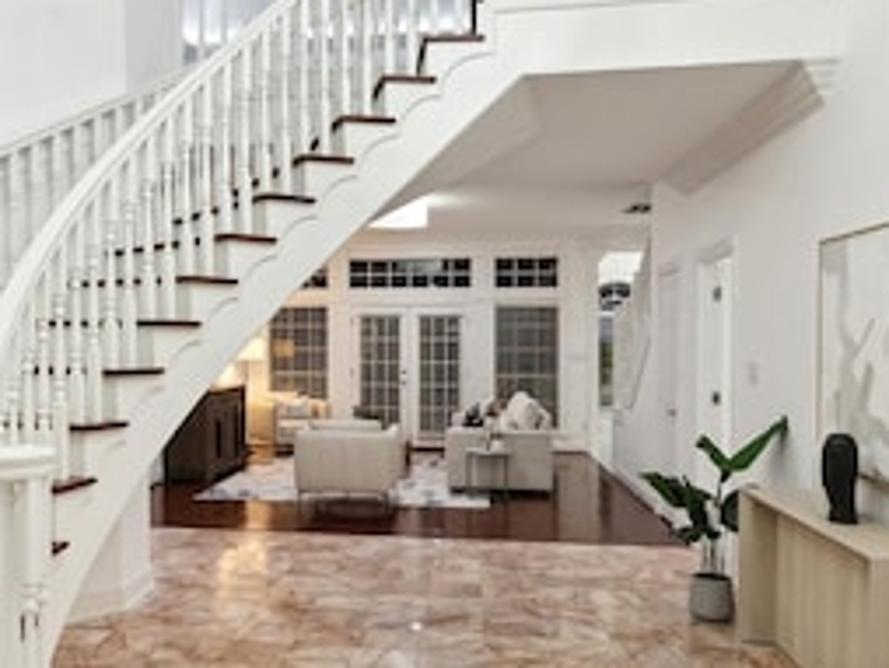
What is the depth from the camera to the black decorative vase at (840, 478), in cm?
359.4
